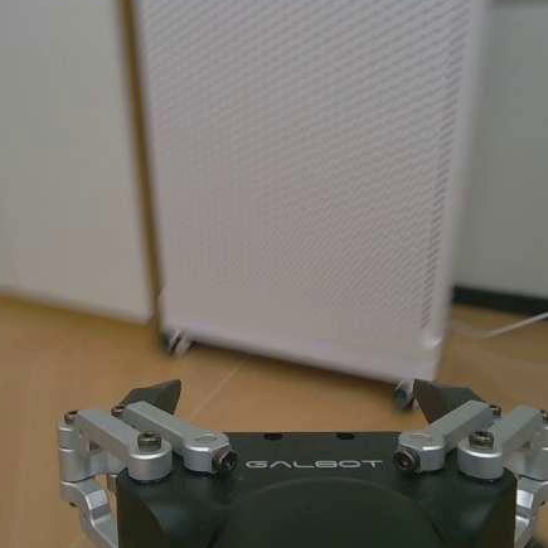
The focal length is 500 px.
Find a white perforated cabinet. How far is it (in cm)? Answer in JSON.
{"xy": [302, 155], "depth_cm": 74.1}
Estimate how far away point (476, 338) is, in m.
1.067
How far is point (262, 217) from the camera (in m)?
0.799
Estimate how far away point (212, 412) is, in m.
0.849
